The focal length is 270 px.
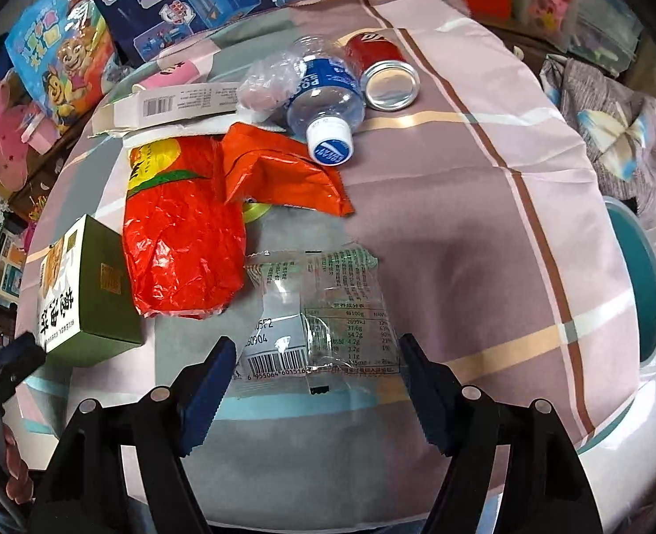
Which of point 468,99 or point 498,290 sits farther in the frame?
point 468,99

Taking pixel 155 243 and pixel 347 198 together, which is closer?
pixel 155 243

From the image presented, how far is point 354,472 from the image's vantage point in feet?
0.386

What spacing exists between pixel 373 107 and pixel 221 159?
0.149 metres

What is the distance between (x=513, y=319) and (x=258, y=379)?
5.93 inches

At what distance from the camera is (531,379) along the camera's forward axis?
0.401 ft

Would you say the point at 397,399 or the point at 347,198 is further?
the point at 347,198

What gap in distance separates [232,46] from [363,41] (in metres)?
0.309

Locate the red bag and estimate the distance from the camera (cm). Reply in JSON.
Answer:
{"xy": [179, 246], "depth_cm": 12.4}

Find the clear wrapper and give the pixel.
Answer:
(316, 321)

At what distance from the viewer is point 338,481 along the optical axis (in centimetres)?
11.7

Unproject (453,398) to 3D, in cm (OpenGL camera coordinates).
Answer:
(4.0, -4.1, -7.1)

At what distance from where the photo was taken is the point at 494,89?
20.9cm

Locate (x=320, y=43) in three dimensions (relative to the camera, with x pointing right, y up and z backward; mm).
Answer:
(-4, 214, -194)

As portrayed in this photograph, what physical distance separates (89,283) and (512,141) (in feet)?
1.162

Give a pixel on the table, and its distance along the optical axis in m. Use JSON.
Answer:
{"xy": [475, 198], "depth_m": 0.170}

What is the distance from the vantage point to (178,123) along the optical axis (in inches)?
7.05

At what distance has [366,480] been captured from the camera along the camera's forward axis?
11.3cm

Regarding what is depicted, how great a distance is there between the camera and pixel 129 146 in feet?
0.480

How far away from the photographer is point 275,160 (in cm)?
14.5
